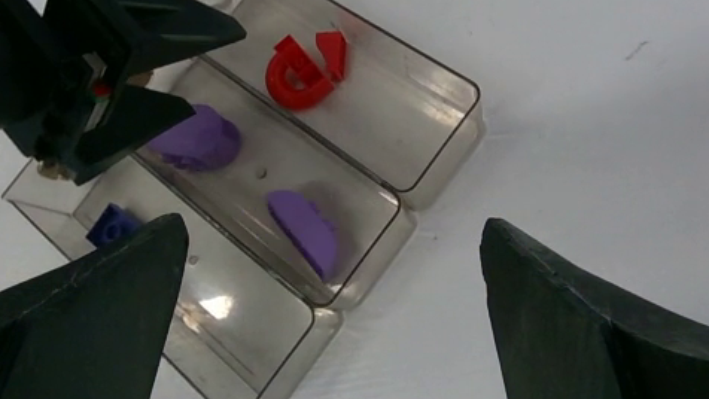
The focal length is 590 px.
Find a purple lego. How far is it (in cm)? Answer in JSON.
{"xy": [295, 213], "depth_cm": 37.5}
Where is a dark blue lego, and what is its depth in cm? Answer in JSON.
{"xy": [116, 222], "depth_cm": 42.4}
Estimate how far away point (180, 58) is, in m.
0.274
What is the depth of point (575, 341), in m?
0.085
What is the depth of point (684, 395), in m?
0.057
